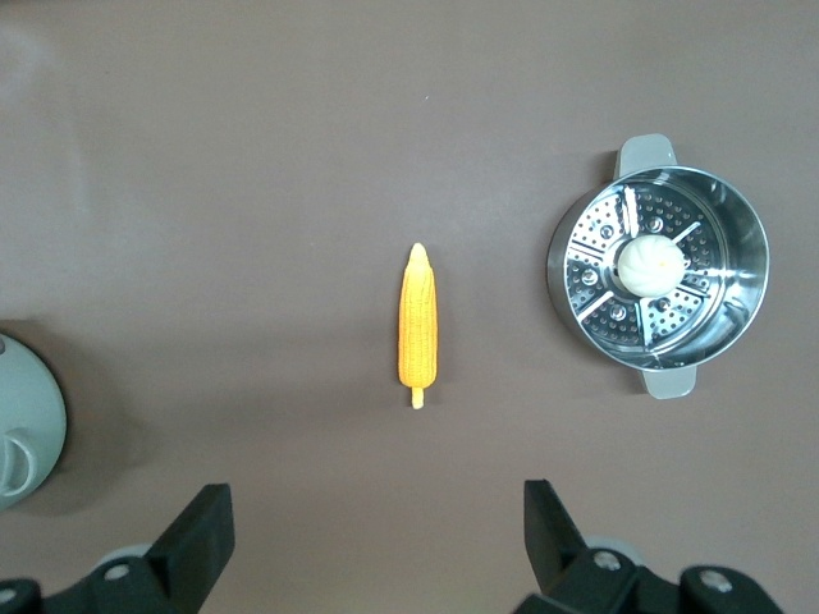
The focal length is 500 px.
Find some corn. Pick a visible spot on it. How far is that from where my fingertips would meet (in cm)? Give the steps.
Where the fingertips would meet: at (380, 489), depth ≈ 16.4 cm
Corn: at (416, 310), depth ≈ 61.4 cm
Ahead = object depth - fingertip depth = 61.4 - 16.4 = 45.0 cm
Right of the fingertips ≈ 1.6 cm
Down from the fingertips ≈ -5.8 cm
Distance = sqrt(ahead^2 + right^2 + down^2) = sqrt(45.0^2 + 1.6^2 + (-5.8)^2) = 45.4 cm
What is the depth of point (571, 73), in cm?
61.9
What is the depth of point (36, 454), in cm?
60.7
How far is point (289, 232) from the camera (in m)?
0.648
